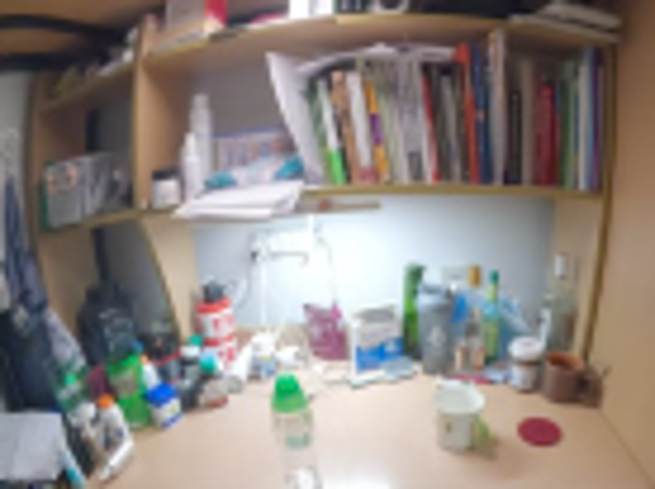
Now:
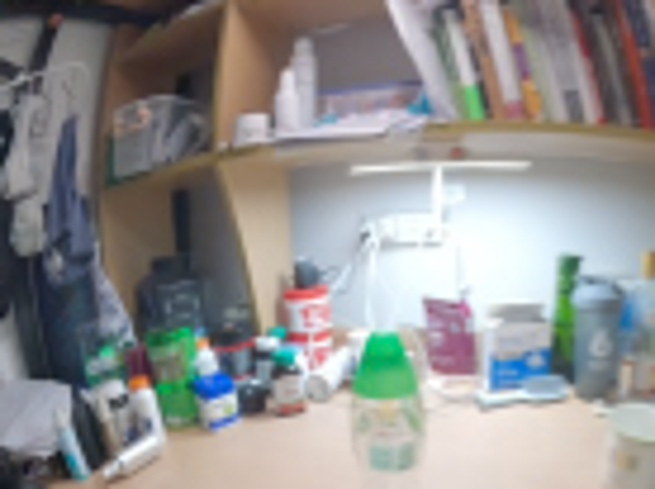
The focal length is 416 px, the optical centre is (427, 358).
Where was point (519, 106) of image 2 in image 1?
[371, 170]
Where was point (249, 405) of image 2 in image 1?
[186, 404]
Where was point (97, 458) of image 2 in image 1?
[88, 466]
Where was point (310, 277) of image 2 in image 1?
[216, 293]
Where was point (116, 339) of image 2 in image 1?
[72, 364]
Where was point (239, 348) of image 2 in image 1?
[170, 359]
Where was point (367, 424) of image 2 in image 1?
[280, 424]
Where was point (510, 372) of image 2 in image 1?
[371, 358]
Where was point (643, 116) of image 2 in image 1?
[471, 170]
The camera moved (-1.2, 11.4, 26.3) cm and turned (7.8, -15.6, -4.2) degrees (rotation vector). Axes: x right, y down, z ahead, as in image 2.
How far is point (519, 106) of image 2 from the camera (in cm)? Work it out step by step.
Same point in image 1: (371, 170)
Lens distortion: too large to triangulate
Depth by eye ≈ 52.2 cm
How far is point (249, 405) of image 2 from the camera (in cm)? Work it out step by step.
Same point in image 1: (186, 404)
Lens distortion: too large to triangulate
Depth by eye ≈ 68.1 cm
